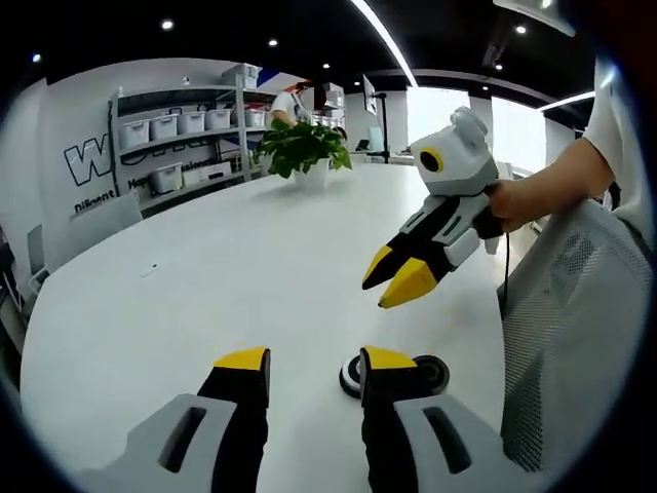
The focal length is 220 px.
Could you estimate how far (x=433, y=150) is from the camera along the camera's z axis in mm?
163

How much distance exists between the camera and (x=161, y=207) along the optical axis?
1927 mm

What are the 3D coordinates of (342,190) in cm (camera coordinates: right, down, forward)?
(7.0, -23.1, 81.1)

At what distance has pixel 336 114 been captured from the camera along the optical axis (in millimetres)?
3987

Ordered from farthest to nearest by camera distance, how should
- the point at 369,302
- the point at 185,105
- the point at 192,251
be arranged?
1. the point at 185,105
2. the point at 192,251
3. the point at 369,302

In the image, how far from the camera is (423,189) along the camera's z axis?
2.724 feet

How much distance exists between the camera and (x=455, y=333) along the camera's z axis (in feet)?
0.649

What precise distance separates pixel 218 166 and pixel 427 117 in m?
4.845

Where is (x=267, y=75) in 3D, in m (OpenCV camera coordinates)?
(-0.953, -2.951, 2.683)

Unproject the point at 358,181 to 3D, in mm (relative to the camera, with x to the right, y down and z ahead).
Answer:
(166, -332, 995)

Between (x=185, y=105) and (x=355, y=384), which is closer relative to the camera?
(x=355, y=384)

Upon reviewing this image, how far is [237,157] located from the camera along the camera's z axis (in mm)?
2529

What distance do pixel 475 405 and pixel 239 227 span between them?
22.22 inches

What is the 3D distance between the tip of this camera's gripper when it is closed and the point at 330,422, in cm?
7.8

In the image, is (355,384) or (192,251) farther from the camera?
(192,251)

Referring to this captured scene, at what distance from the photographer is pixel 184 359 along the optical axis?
0.583ft

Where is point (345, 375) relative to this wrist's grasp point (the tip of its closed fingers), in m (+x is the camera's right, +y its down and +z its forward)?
(0.014, 0.043, 0.040)

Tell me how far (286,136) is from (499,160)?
5.545m

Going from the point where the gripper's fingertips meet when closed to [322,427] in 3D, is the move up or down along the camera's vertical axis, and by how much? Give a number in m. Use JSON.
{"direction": "down", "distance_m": 0.079}

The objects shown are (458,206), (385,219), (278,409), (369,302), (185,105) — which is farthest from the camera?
(185,105)

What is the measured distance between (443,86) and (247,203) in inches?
227.34

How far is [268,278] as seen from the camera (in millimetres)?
315

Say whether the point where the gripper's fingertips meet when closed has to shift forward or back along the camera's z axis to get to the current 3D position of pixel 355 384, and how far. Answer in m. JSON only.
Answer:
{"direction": "forward", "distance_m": 0.031}

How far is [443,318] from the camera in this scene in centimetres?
22.0

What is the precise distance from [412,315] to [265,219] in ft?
1.480

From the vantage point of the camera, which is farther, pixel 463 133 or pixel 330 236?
pixel 330 236

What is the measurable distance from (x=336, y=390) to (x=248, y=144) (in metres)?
3.127
